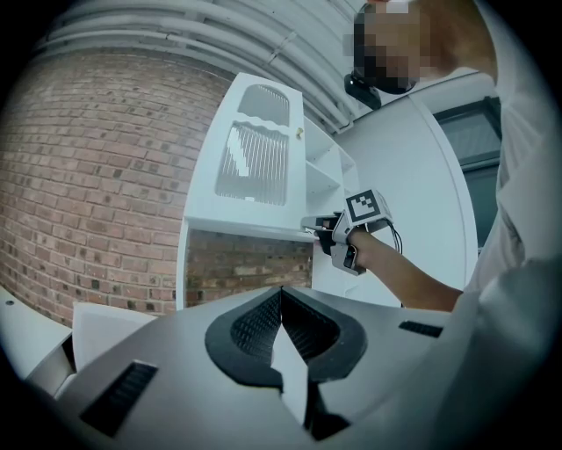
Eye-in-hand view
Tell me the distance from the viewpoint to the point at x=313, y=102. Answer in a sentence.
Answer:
That's 1.040 meters.
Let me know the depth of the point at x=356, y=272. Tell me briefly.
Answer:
Roughly 0.221 meters.
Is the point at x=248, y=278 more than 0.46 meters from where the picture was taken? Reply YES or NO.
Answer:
YES
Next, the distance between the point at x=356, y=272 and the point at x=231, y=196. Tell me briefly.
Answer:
0.322 meters
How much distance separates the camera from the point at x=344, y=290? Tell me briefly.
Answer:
Around 0.624 meters.
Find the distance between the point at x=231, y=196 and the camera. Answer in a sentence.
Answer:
I'd say 0.312 meters.
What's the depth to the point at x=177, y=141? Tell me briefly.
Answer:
About 0.492 meters from the camera.
